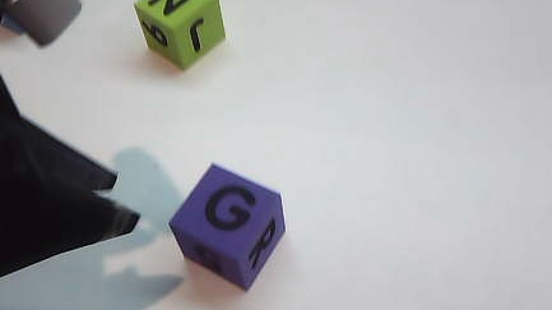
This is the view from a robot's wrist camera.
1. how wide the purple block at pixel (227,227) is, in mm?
65 millimetres.
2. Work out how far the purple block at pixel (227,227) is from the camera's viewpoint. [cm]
34 centimetres.
